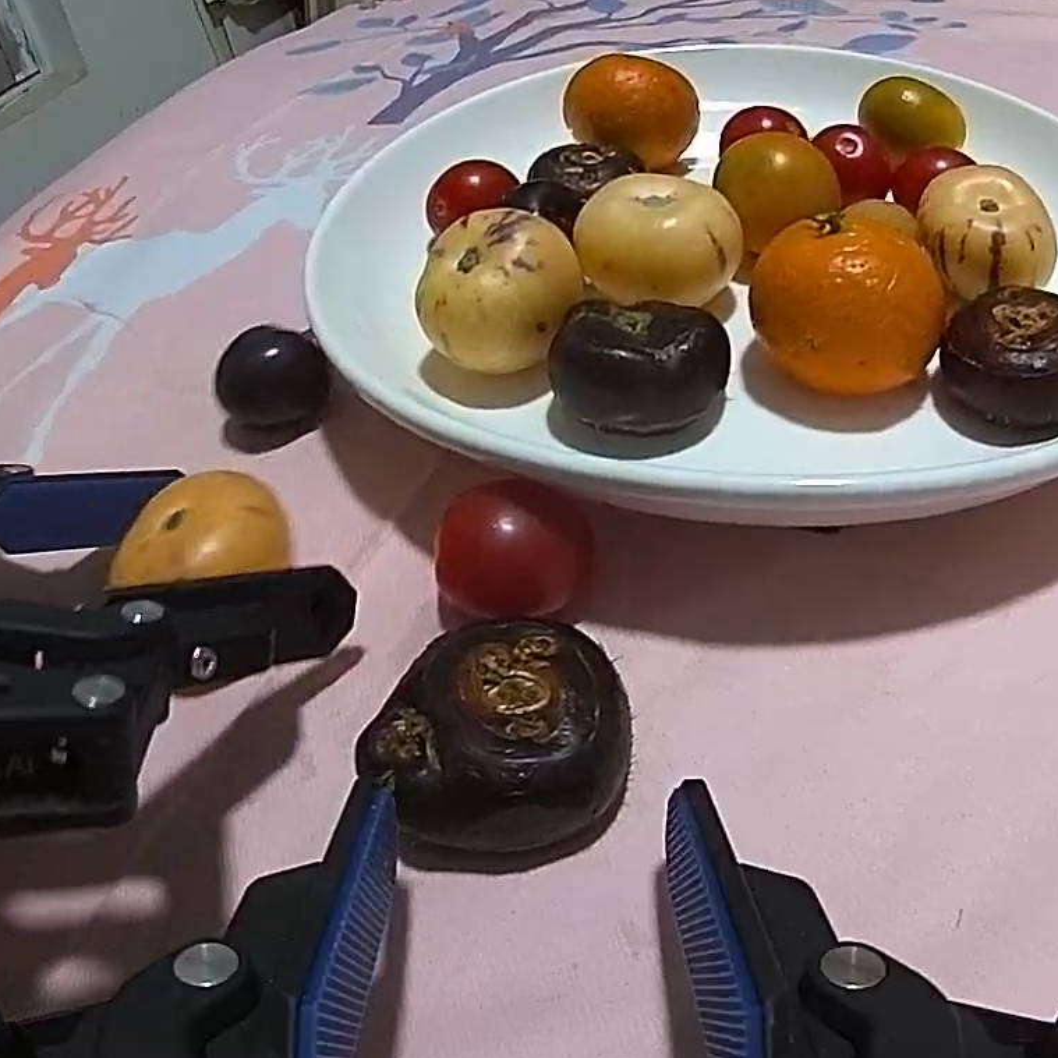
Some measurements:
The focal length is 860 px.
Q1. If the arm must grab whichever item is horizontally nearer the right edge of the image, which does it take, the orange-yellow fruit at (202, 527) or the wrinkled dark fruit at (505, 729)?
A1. The wrinkled dark fruit.

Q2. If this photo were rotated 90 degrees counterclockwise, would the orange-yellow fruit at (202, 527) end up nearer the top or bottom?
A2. Bottom.

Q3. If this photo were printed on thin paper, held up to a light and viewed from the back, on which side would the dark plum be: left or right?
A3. Right.

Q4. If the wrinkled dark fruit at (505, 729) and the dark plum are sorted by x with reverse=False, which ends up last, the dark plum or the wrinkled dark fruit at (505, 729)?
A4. The wrinkled dark fruit.

